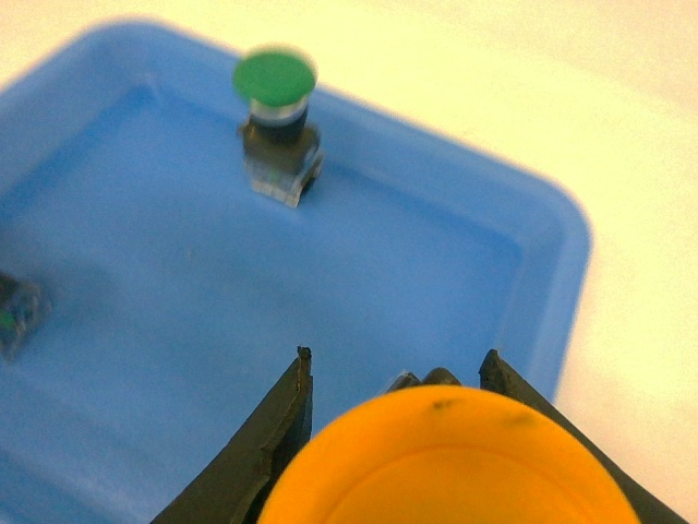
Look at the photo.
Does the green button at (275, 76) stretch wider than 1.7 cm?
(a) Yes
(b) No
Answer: (a)
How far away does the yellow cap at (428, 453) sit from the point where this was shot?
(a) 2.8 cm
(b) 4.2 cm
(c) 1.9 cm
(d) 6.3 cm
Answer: (d)
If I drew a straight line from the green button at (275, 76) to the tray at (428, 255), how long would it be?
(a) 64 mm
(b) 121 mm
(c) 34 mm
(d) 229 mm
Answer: (b)
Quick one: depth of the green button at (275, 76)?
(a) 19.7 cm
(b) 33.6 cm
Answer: (a)
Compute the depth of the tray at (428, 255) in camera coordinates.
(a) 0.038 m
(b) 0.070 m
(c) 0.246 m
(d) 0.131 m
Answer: (c)
